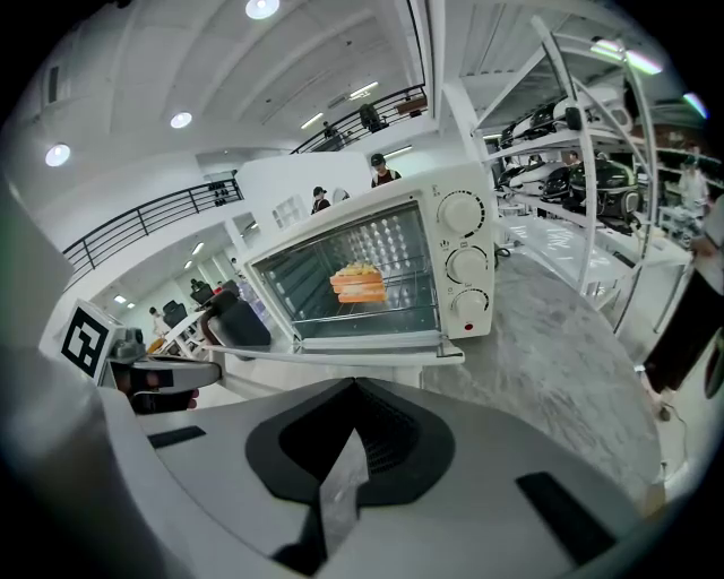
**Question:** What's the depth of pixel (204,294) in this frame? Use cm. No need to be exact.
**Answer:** About 288 centimetres.

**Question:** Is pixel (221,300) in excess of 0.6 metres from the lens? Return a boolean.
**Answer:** False

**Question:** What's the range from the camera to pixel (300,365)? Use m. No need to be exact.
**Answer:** About 0.37 metres.

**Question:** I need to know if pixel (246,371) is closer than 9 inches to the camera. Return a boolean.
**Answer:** False

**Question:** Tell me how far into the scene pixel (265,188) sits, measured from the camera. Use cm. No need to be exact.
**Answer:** About 379 centimetres.

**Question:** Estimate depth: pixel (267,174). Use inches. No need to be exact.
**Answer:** About 141 inches.

